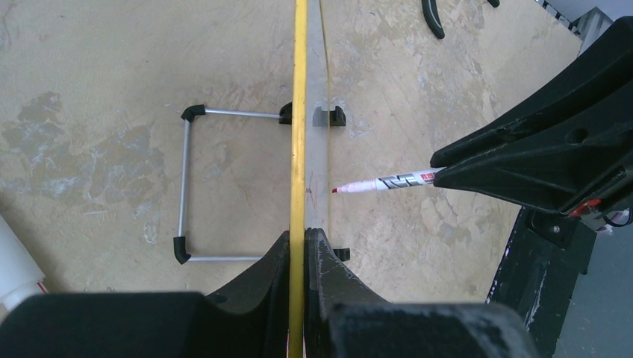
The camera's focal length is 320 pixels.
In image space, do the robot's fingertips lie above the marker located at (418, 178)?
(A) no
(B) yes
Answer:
A
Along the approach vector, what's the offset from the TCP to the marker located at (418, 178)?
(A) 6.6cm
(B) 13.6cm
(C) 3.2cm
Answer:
A
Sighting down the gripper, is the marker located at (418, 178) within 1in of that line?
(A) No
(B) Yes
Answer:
A
